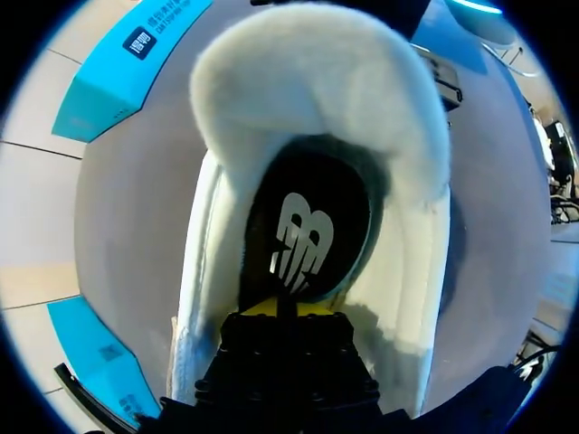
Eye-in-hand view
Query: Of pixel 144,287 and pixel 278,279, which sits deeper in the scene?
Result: It's pixel 144,287.
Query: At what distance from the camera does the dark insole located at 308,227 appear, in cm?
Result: Estimated at 9.7 centimeters.
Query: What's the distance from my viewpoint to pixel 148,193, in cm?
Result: Somewhere near 16.9 centimeters.
